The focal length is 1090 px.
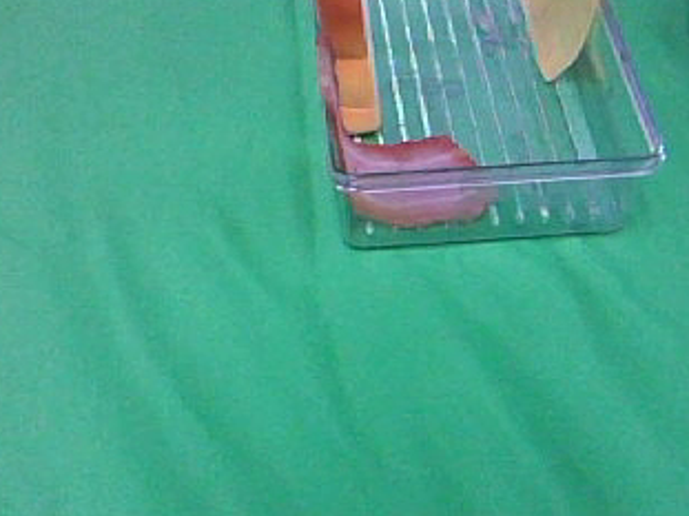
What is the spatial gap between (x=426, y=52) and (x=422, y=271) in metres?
0.138

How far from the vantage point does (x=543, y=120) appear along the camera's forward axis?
50.8cm

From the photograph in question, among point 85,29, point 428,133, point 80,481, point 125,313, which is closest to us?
point 80,481

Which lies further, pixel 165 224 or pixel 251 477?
pixel 165 224

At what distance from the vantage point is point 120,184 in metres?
0.481

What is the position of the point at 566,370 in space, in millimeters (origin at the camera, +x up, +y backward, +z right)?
(-44, -423, 86)

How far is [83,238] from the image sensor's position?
462 mm

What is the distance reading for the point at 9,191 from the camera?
0.478 metres

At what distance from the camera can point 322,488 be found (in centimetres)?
39.0

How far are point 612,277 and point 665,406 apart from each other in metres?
0.062

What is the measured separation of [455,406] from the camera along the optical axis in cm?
41.2

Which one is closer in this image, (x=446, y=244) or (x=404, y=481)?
(x=404, y=481)

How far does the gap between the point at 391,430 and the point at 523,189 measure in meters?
0.113

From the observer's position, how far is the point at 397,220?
17.68 inches

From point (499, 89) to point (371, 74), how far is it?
0.261 feet

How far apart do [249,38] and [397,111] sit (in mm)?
90

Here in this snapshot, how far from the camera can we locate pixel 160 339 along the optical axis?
0.430 m

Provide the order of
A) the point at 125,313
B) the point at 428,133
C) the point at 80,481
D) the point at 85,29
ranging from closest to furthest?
the point at 80,481
the point at 125,313
the point at 428,133
the point at 85,29

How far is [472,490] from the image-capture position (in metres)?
0.391

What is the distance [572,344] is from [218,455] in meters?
0.144

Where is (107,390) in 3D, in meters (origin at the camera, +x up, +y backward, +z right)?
(-0.050, -0.415, -0.090)

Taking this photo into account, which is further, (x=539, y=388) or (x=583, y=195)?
(x=583, y=195)

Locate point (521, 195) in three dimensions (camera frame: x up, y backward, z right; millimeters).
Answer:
(25, -443, 72)
